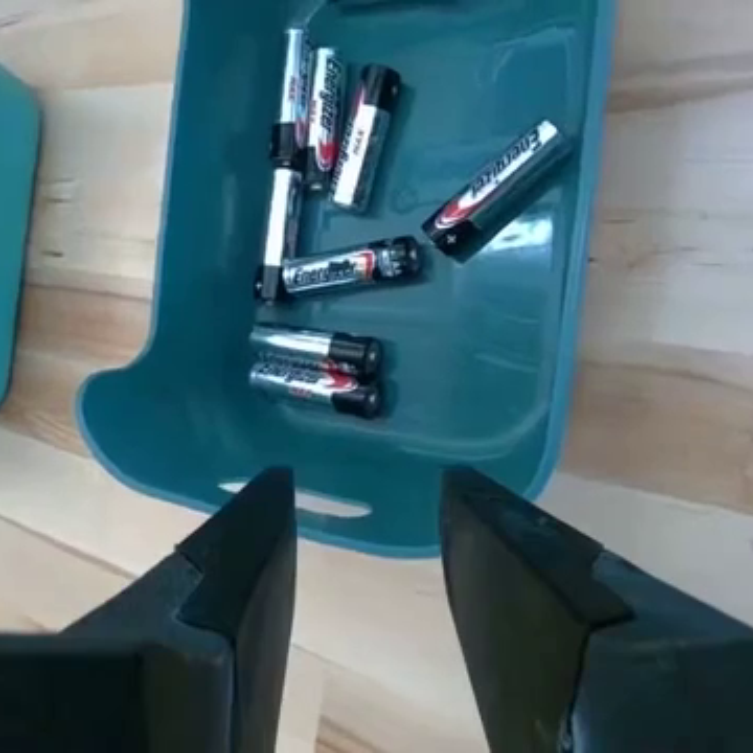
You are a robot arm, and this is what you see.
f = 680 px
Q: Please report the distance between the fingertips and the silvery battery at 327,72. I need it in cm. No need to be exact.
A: About 19 cm from the silvery battery at 327,72.
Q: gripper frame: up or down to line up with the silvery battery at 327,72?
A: The gripper should go up.
